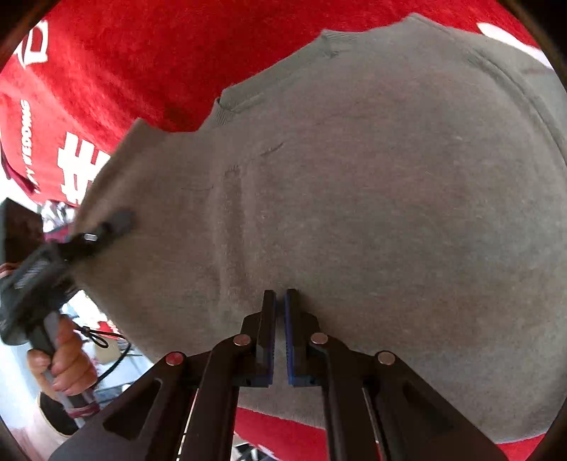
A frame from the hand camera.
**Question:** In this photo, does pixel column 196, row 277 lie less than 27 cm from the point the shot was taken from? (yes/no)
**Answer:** Yes

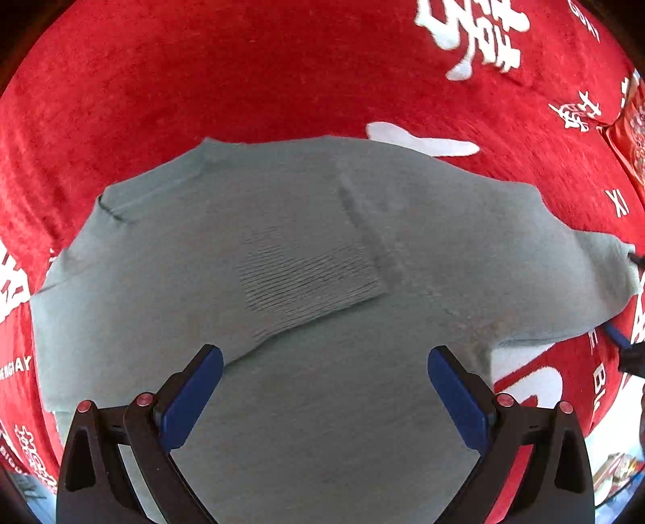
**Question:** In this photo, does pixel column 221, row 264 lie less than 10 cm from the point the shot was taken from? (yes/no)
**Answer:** No

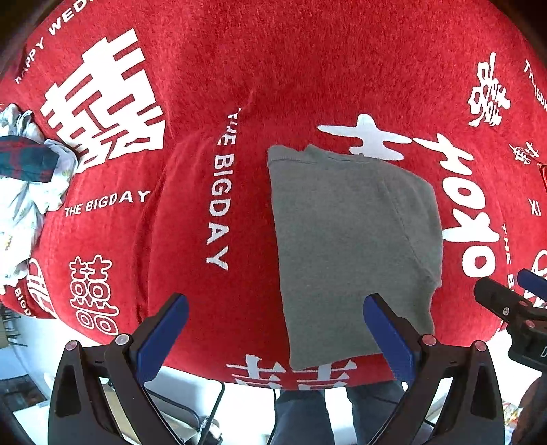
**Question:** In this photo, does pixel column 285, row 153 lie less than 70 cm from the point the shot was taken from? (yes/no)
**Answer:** Yes

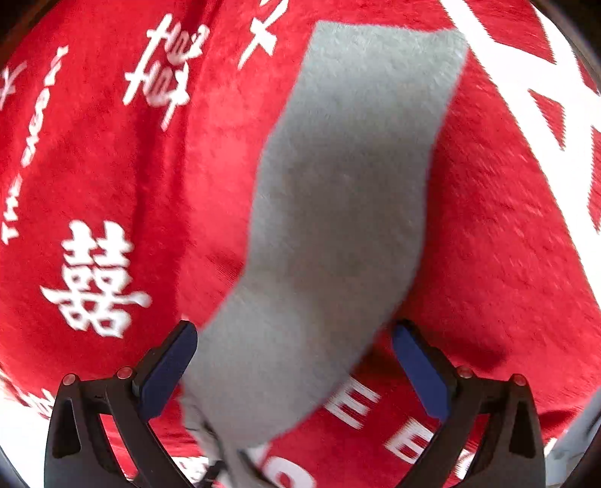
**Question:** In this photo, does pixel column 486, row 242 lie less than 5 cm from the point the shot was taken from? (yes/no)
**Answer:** No

